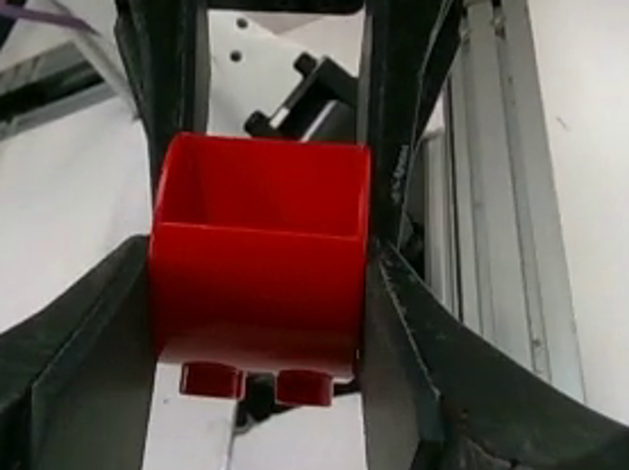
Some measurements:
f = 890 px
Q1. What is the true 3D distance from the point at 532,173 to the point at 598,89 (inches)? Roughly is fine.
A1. approx. 3 inches

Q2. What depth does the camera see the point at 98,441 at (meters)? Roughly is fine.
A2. approx. 0.10 meters

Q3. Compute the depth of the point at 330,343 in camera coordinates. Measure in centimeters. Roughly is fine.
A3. approx. 14 centimeters

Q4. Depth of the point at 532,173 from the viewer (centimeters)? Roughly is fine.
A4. approx. 59 centimeters

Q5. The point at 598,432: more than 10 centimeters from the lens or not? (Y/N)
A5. N

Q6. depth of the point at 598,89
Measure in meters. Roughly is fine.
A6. approx. 0.60 meters

